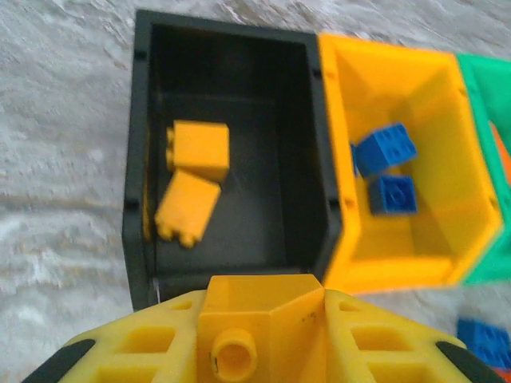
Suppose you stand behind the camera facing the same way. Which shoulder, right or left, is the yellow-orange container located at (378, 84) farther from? left
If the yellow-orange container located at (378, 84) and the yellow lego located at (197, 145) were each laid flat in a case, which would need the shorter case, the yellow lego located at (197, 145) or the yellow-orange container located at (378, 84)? the yellow lego
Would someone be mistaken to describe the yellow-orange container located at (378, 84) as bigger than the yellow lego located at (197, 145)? no
